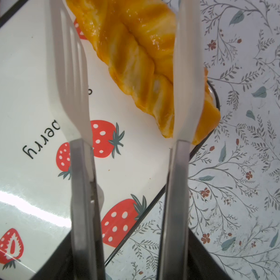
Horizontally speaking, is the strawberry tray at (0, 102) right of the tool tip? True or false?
false

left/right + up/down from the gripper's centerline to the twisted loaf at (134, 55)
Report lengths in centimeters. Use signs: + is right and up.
[0.2, 8.6]

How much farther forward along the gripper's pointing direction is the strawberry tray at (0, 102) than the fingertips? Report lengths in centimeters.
11.0

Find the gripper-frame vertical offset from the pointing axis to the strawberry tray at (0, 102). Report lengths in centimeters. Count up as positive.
4.2

